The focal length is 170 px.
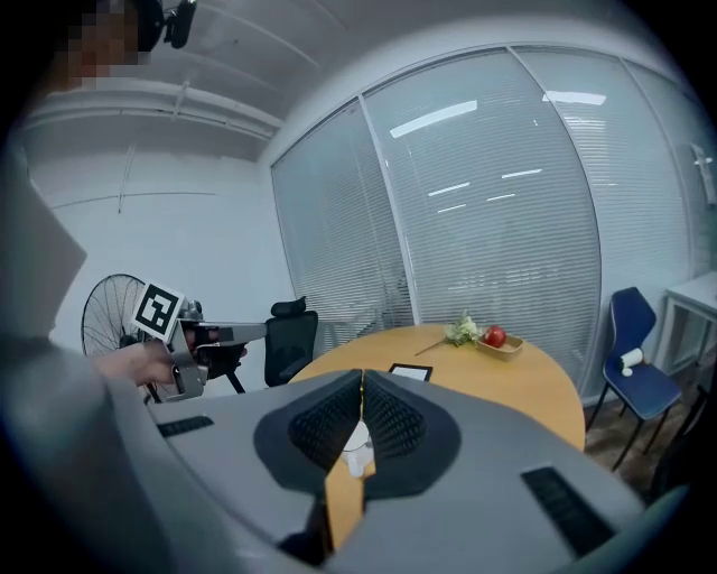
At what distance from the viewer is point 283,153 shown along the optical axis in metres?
1.244

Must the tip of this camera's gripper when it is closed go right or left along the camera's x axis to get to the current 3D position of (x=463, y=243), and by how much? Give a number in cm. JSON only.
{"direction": "right", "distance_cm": 51.9}

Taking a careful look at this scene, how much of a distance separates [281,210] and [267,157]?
26.86 inches

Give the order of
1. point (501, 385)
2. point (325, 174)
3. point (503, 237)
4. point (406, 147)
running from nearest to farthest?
point (501, 385), point (503, 237), point (406, 147), point (325, 174)

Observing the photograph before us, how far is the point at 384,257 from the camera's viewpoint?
102.4 centimetres

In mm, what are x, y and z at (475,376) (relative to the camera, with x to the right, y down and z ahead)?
(357, 276, 436)

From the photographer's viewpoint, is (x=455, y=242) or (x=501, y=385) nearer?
(x=501, y=385)

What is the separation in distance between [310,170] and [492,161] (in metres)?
1.233

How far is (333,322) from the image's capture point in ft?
4.518

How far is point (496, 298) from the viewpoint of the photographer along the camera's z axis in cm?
72.2

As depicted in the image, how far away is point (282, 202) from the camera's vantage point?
4.581 ft

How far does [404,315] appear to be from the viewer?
1031 millimetres

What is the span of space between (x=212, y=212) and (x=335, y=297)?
1346 mm

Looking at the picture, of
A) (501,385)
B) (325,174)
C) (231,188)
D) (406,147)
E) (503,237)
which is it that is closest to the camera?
(501,385)

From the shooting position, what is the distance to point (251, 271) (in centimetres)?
134.8

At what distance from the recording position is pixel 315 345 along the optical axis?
1.576m

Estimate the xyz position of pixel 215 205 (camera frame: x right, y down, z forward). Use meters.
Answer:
(-1.310, -0.739, 1.154)

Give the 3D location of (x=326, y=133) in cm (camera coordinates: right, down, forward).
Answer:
(-26.7, -117.8, 101.9)

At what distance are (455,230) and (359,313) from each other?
0.820 meters

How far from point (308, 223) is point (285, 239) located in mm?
350

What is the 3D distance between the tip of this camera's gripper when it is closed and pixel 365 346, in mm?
774

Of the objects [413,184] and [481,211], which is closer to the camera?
[481,211]

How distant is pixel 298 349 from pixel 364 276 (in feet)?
2.402

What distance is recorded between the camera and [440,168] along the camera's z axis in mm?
727

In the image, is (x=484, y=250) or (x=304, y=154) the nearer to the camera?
(x=484, y=250)

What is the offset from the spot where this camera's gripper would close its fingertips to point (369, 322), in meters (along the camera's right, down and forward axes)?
(0.062, 0.193, 1.084)

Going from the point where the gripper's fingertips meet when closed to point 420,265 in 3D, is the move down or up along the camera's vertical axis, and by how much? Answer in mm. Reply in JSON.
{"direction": "up", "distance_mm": 179}
